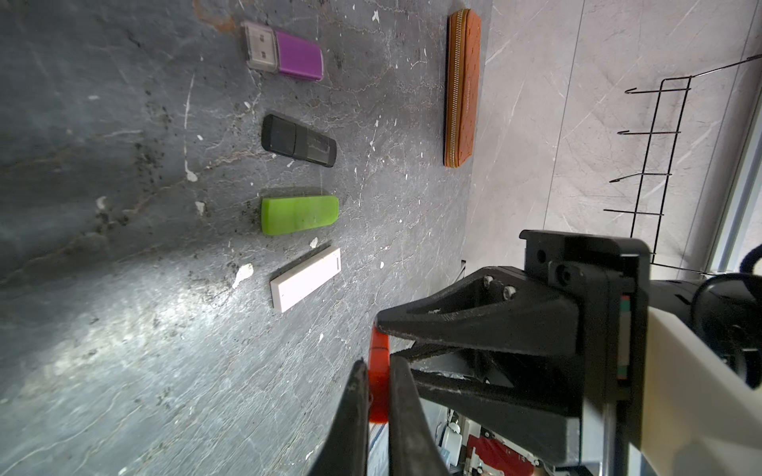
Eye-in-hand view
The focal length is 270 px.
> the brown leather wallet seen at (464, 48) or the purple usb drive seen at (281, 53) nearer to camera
purple usb drive
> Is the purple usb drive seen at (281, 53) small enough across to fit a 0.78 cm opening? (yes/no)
No.
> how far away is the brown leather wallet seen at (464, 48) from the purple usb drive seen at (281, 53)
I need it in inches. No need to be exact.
12
